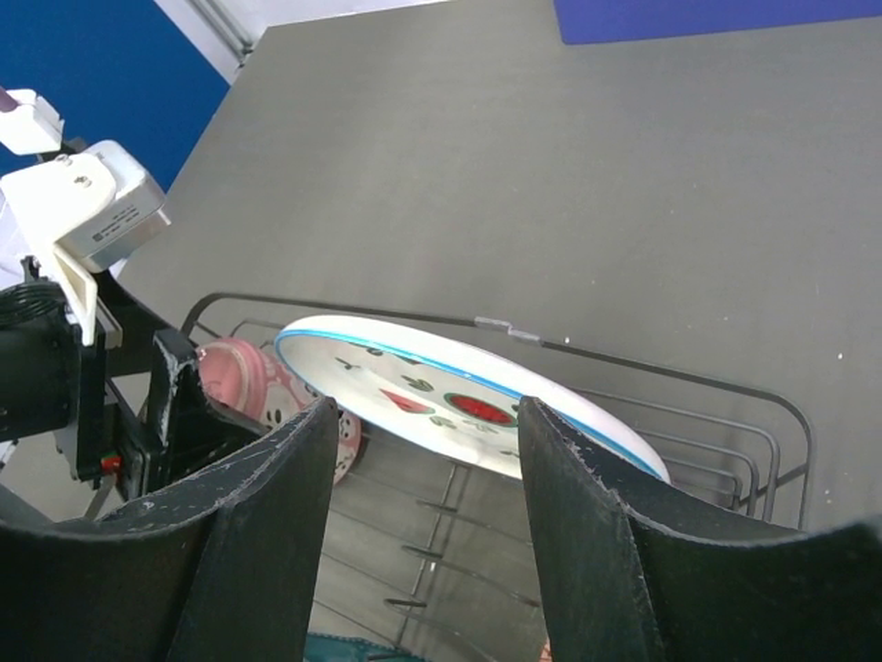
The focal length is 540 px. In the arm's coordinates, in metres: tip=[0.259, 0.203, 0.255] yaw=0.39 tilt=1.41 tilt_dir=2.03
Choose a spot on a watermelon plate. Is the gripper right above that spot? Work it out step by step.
Watermelon plate: at (455, 395)
Spot straight below the gripper: (581, 542)
Offset right in the picture ≈ -0.032 m
Offset up in the picture ≈ 0.052 m
Picture right, in the arm's axes = (cos(yaw), sin(yaw)) = (cos(0.39), sin(0.39)) = (0.925, 0.380)
Picture up, in the arm's axes = (-sin(yaw), cos(yaw)) = (-0.380, 0.925)
Move = offset right × picture right + offset up × picture up = -0.032 × (0.925, 0.380) + 0.052 × (-0.380, 0.925) = (-0.049, 0.036) m
New position = tip + move = (0.259, 0.203) + (-0.049, 0.036) = (0.210, 0.239) m
Distance to move = √((-0.049)² + 0.036²) = 0.061 m
Lined up (within 0.02 m)? 0.061 ≥ 0.02, so no
